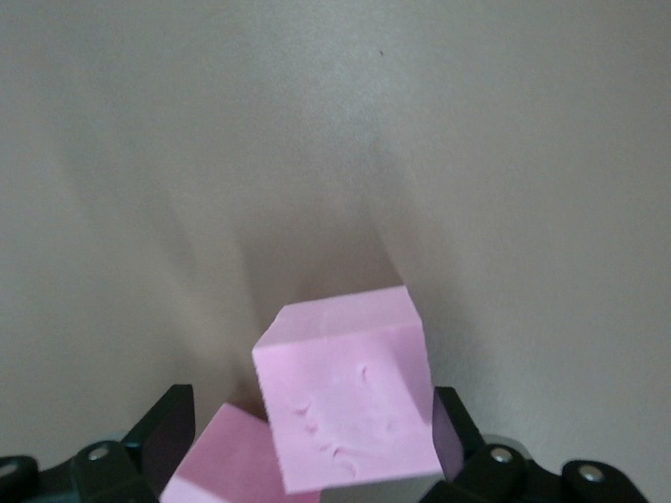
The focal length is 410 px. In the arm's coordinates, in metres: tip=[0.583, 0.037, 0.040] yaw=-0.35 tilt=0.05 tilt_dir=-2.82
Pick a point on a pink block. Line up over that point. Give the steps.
Pink block: at (346, 387)
Spot straight below the gripper: (313, 409)
Gap right in the image ≈ 0.014 m
Gap up in the image ≈ 0.015 m
Image right, in the arm's axes = (cos(yaw), sin(yaw)) = (cos(-0.35), sin(-0.35)) = (0.939, -0.343)
Image up, in the arm's axes = (-sin(yaw), cos(yaw)) = (0.343, 0.939)
Move = gap right × image right + gap up × image up = 0.014 × (0.939, -0.343) + 0.015 × (0.343, 0.939) = (0.018, 0.009) m
Goal = tip + move = (0.583, 0.037) + (0.018, 0.009) = (0.601, 0.046) m
Length of the move = √(0.018² + 0.009²) = 0.02012 m
Lined up to begin with (within 0.02 m)? 0.02012 ≥ 0.02, so no
